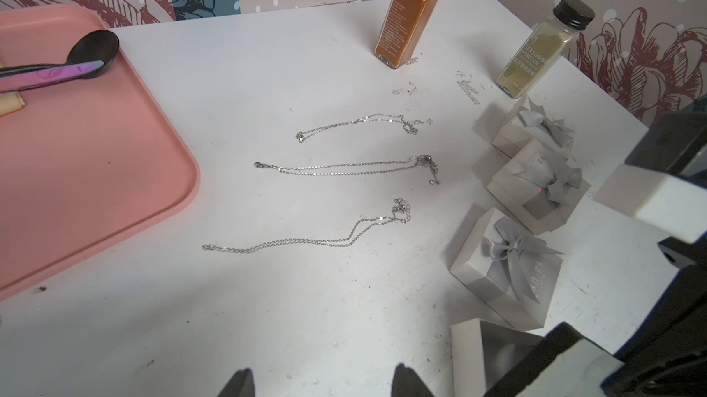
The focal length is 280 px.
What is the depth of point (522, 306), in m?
0.223
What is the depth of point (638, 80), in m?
0.493
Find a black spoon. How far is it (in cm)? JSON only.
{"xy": [98, 46], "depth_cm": 26.3}
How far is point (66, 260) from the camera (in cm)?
18.8
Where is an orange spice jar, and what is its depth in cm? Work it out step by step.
Pixel: (405, 22)
Edges: (388, 12), (423, 28)
Size in pixels = sqrt((423 - 388)**2 + (28 - 12)**2) = 38 px
Physical size ~ 4.6 cm
Distance = focal length * physical size / size in pixels = 280 * 4.6 / 38 = 33.9 cm
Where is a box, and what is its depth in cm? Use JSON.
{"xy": [520, 183], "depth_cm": 27.9}
